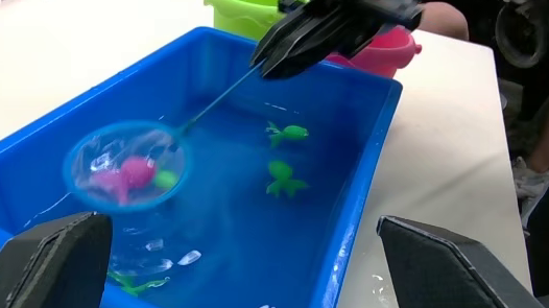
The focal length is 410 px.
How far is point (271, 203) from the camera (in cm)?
30.0
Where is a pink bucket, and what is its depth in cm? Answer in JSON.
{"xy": [391, 50], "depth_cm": 36.1}
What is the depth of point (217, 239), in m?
0.27
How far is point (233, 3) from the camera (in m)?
0.42
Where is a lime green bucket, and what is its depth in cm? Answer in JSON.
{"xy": [241, 9], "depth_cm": 42.1}
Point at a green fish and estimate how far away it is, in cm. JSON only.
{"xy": [294, 132], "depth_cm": 37.1}
